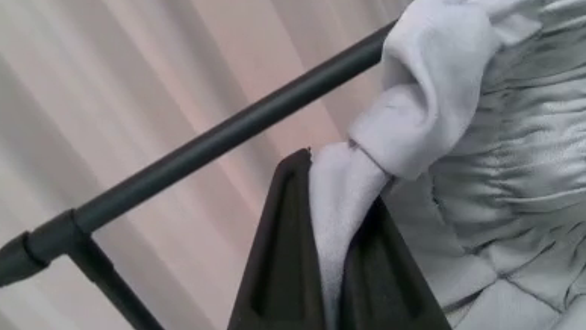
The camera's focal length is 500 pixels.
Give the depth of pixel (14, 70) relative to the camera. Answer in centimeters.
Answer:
100.1cm
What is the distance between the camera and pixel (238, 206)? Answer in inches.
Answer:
48.9in
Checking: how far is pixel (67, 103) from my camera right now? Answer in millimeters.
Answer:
1054mm
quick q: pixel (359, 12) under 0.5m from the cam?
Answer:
no
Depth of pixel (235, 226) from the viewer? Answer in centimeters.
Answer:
126.1cm
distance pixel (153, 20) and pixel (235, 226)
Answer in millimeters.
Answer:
537mm
